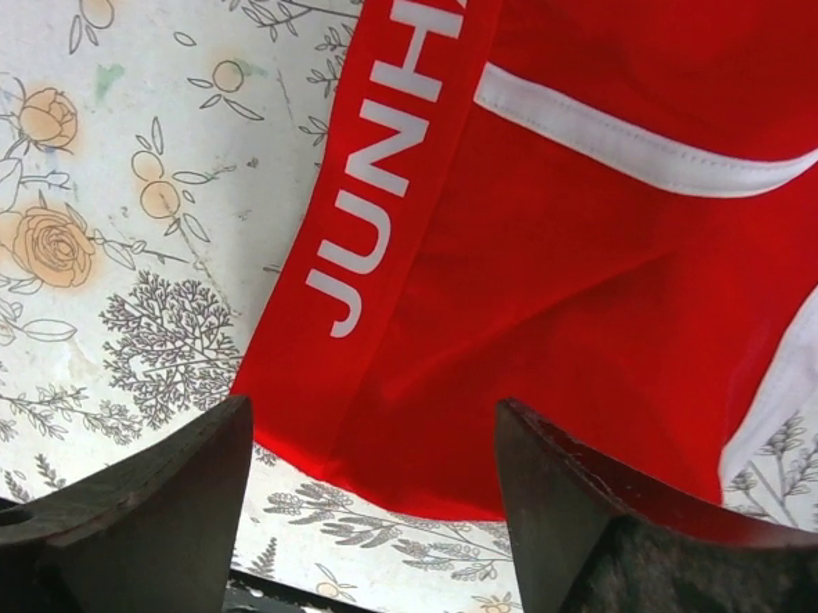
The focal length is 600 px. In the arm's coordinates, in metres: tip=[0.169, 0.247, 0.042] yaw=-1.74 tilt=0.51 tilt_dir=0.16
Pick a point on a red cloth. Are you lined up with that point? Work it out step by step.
Red cloth: pixel (579, 291)
Going straight down, the gripper lands at: (390, 359)
Gap right in the image ≈ 0.051 m
Gap up in the image ≈ 0.023 m
Image right, in the arm's axes = (cos(yaw), sin(yaw)) = (cos(-1.74), sin(-1.74)) = (-0.168, -0.986)
Image up, in the arm's axes = (-sin(yaw), cos(yaw)) = (0.986, -0.168)
Move = gap right · image right + gap up · image up = 0.051 · (-0.168, -0.986) + 0.023 · (0.986, -0.168) = (0.014, -0.054) m
New position = tip + move = (0.169, 0.247) + (0.014, -0.054) = (0.183, 0.193) m
Length of the move = √(0.014² + (-0.054)²) = 0.056 m
Lined up (within 0.02 m)? 0.056 ≥ 0.02, so no
